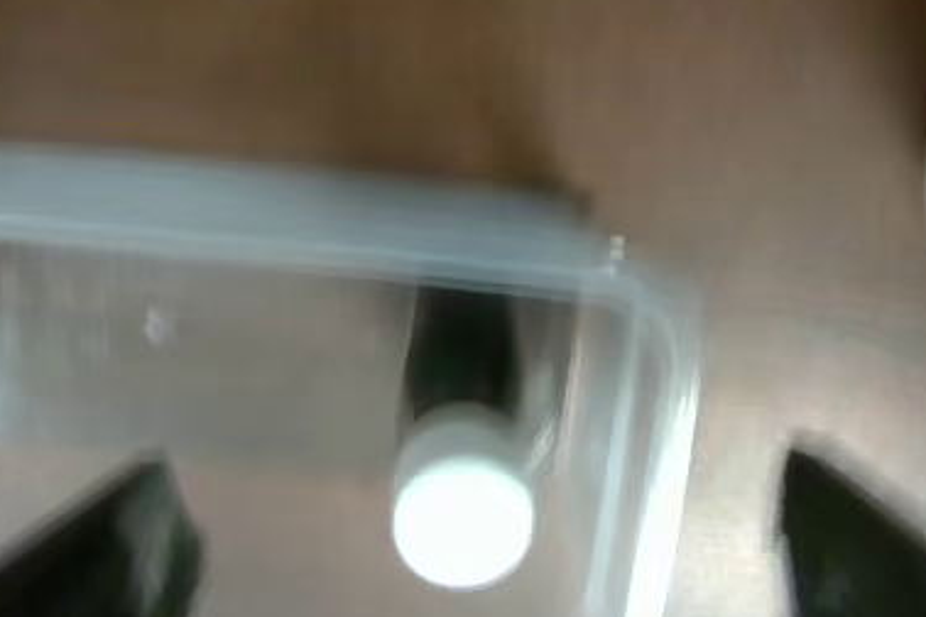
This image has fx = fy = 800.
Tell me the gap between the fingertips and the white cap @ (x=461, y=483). 0.076 m in a straight line.
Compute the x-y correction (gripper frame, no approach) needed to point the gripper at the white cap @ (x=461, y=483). It's 0.003 m right and 0.051 m down.
